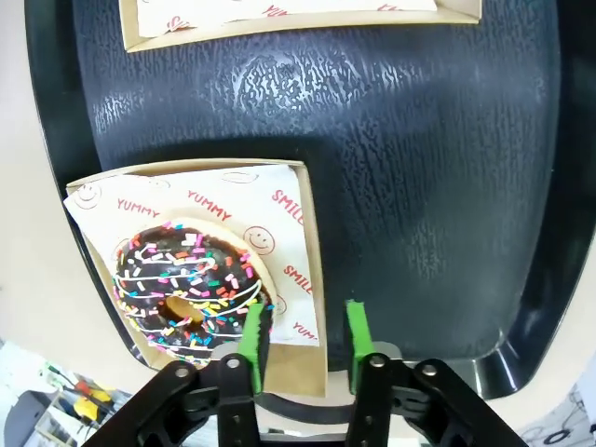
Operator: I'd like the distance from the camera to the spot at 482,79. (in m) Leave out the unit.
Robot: 0.120
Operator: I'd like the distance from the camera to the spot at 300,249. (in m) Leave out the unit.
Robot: 0.141
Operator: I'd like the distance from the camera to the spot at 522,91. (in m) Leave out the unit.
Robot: 0.117
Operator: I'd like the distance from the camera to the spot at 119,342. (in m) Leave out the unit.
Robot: 0.270
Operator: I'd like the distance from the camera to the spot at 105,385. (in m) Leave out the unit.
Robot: 0.331
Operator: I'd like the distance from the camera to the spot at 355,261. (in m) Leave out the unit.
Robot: 0.174
